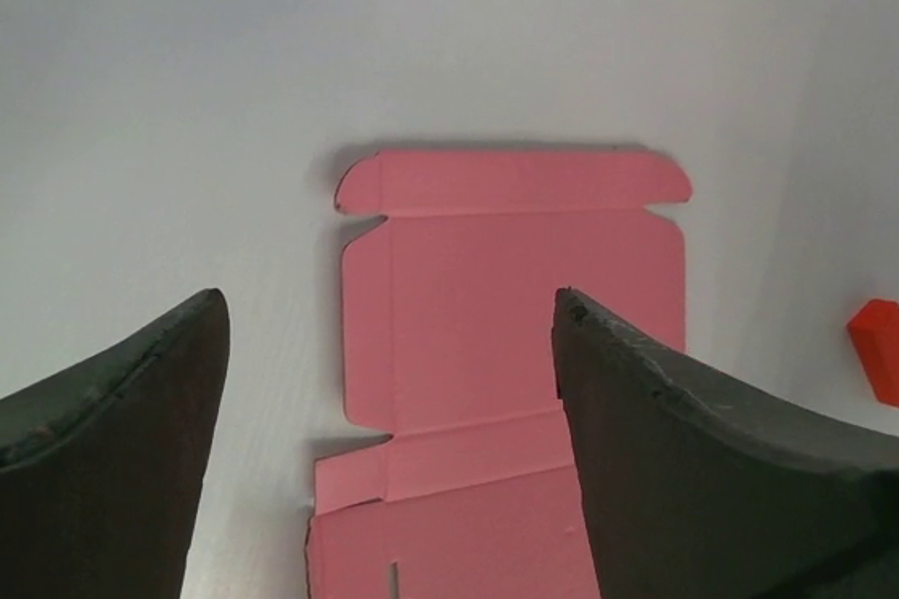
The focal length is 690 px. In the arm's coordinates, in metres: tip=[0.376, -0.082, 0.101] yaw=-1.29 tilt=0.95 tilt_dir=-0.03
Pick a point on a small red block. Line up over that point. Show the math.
Small red block: at (877, 327)
Where the gripper would land: (285, 275)
Offset right in the image ≈ 0.293 m
Offset up in the image ≈ -0.037 m
Image right, in the arm's axes = (cos(yaw), sin(yaw)) = (cos(-1.29), sin(-1.29)) = (0.277, -0.961)
Image up, in the arm's axes = (-sin(yaw), cos(yaw)) = (0.961, 0.277)
Move = offset right · image right + offset up · image up = 0.293 · (0.277, -0.961) + (-0.037) · (0.961, 0.277) = (0.046, -0.292) m
New position = tip + move = (0.376, -0.082) + (0.046, -0.292) = (0.422, -0.374) m
Length of the move = √(0.046² + (-0.292)²) = 0.296 m
Lined up before the move (within 0.02 m)? 0.296 ≥ 0.02, so no
